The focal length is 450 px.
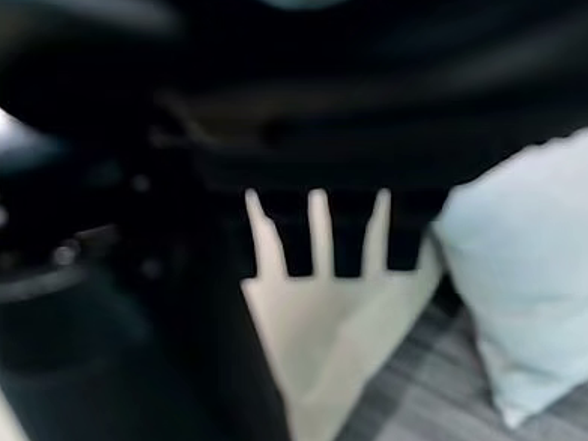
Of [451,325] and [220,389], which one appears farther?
[451,325]

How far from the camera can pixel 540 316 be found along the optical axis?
42.2cm

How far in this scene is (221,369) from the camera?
7.5cm

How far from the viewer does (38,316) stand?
6.3 centimetres

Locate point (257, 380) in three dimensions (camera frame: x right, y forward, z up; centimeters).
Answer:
(-0.7, 8.3, -3.0)

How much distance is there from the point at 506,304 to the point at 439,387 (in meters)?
0.23

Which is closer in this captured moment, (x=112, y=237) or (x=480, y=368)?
(x=112, y=237)

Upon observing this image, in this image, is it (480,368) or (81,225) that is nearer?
(81,225)

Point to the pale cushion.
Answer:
[585,234]

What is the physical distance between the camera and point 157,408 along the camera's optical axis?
7.0 cm

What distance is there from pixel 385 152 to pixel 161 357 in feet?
0.15

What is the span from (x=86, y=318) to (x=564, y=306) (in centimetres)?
45.8

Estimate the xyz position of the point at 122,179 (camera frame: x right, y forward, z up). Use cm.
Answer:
(-2.4, 6.9, 0.5)

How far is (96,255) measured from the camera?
0.07 metres

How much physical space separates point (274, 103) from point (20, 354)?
4.8 cm

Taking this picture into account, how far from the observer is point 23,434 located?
7.3 centimetres

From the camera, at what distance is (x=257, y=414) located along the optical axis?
0.269 ft

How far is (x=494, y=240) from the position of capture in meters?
0.38
